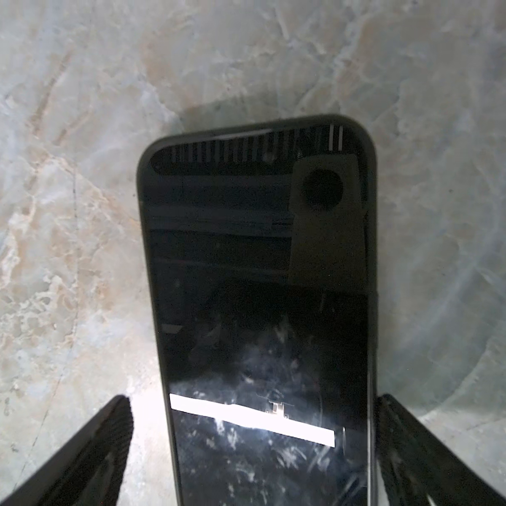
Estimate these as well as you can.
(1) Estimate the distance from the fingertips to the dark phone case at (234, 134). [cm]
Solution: I'd put it at 8.3 cm.
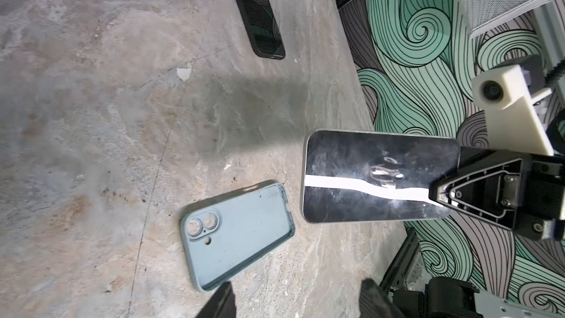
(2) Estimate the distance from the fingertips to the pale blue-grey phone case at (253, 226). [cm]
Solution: I'd put it at 20.8 cm.
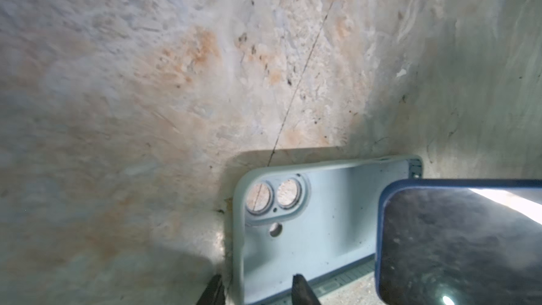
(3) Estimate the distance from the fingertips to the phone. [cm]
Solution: I'd put it at 9.3 cm.
